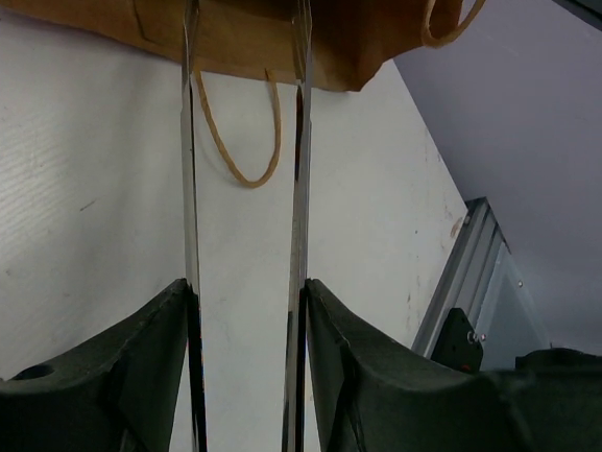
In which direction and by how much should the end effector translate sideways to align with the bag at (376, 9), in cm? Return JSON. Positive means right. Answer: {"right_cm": 9.5}
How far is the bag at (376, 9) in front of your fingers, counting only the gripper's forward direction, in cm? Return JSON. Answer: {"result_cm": 27.4}
